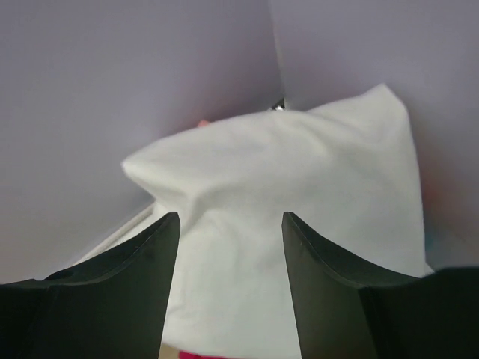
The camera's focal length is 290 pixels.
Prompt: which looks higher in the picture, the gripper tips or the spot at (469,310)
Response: In the picture, the gripper tips appear higher than the spot at (469,310).

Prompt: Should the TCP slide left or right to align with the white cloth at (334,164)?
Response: That's right.

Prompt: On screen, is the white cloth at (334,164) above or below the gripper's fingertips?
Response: In the photo, the white cloth at (334,164) is above the gripper's fingertips.

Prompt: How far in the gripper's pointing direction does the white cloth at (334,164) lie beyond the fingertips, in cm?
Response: Roughly 8.5 centimetres ahead of the tips.

